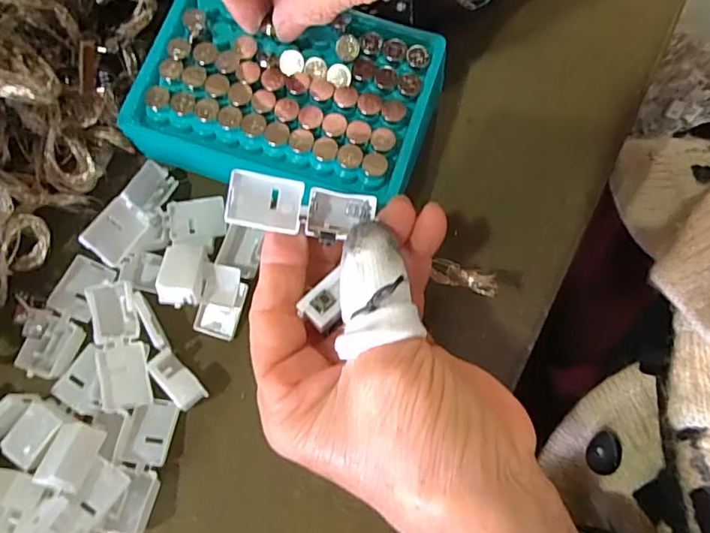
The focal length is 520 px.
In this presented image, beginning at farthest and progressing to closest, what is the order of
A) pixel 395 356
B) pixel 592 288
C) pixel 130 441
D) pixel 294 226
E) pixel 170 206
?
pixel 592 288
pixel 170 206
pixel 130 441
pixel 294 226
pixel 395 356

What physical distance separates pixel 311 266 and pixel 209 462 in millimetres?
102

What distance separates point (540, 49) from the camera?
29.2 cm

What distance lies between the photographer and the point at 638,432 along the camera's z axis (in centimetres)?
25.0

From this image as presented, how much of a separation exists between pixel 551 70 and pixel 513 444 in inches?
8.47

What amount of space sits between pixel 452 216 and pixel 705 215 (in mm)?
109

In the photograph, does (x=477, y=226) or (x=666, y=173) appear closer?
(x=477, y=226)

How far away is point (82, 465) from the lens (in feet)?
0.683

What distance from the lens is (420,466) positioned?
152 millimetres

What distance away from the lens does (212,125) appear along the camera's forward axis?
9.31 inches

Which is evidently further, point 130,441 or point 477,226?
point 477,226

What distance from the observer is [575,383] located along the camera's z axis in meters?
0.286

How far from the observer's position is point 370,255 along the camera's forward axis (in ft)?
0.586

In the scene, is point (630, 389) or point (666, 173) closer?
point (630, 389)

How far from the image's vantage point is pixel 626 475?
0.808ft

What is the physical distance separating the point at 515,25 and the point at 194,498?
0.295 meters

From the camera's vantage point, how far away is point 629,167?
1.151 ft

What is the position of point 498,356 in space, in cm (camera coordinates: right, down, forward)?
(6.8, 4.3, 24.4)

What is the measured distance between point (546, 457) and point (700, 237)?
0.140 m

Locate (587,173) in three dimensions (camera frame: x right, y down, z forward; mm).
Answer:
(121, -49, 269)

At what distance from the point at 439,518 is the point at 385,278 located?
75mm

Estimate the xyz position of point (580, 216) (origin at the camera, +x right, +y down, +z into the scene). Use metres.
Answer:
(0.115, -0.026, 0.265)

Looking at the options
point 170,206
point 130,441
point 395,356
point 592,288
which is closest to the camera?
point 395,356
